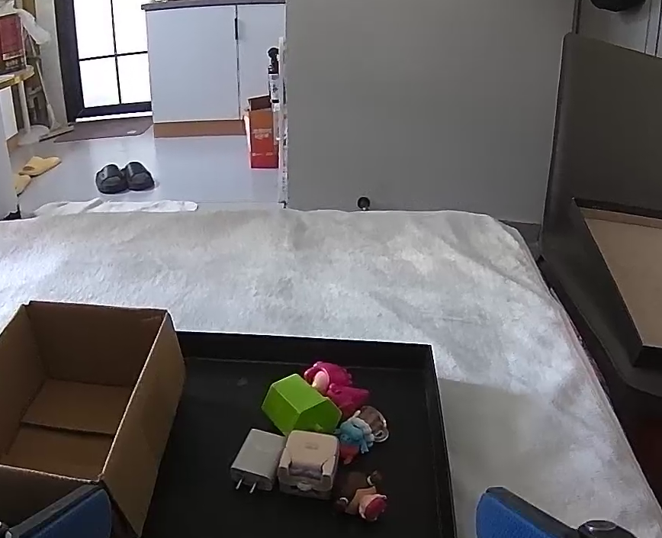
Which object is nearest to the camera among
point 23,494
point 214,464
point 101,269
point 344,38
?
point 23,494

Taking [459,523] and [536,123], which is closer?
[459,523]

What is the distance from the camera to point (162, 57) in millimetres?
2829

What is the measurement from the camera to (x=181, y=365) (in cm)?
50.3

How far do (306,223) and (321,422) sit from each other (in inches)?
19.43

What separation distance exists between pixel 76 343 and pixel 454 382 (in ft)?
1.27

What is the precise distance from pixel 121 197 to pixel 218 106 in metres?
0.97

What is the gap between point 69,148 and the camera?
2.94 meters

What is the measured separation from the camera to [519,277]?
2.521 feet

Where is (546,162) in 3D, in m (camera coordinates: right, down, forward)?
(0.758, -0.390, 1.886)

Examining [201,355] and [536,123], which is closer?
[201,355]

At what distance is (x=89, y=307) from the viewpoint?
0.49 m

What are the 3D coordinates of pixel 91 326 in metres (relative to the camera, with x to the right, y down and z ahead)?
(-0.225, 0.049, 0.498)

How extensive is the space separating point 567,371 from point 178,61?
278.4cm

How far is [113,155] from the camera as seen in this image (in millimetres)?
2774

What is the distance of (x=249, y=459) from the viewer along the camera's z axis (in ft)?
1.47

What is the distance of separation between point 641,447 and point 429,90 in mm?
1388

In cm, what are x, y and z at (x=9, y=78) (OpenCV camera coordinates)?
(-68.2, -44.0, 104.7)

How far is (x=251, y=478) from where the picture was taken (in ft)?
1.44

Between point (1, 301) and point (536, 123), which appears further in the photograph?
point (536, 123)

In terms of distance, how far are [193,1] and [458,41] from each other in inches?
62.95

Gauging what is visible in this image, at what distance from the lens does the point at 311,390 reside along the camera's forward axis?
0.49 metres

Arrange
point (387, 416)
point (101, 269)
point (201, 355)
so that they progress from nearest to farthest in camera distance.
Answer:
point (387, 416) → point (201, 355) → point (101, 269)
